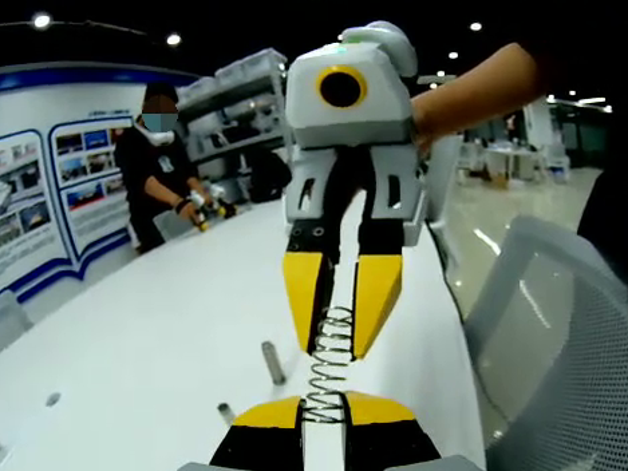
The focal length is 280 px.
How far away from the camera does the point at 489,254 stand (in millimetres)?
2260

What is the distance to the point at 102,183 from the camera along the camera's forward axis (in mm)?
1887

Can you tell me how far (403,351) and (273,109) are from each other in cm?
227.8

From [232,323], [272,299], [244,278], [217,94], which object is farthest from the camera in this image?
[217,94]

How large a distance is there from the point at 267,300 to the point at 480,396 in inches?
15.31

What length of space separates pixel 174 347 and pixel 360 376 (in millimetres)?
303

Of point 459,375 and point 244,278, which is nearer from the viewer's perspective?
point 459,375

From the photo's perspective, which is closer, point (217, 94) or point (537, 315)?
point (537, 315)

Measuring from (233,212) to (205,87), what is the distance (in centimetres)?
156.6

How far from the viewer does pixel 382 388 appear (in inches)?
10.28

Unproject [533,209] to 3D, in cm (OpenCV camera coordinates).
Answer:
(295.7, -43.7, 299.9)

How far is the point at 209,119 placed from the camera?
3123mm

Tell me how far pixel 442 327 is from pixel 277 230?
0.752 meters

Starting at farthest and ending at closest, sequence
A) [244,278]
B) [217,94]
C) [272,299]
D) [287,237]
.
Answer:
[217,94], [287,237], [244,278], [272,299]

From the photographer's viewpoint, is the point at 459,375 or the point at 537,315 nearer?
the point at 537,315

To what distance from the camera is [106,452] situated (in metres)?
0.186

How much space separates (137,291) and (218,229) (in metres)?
0.616

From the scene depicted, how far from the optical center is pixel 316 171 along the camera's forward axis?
17.2cm

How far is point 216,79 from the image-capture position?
7.297 feet

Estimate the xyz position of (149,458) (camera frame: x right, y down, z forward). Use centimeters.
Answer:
(-17.5, 22.8, 19.0)

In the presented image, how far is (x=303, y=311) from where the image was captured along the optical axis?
0.409 ft

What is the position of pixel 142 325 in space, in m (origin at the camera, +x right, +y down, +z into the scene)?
(-0.352, 0.176, 0.483)

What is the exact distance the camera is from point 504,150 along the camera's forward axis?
4.132 m
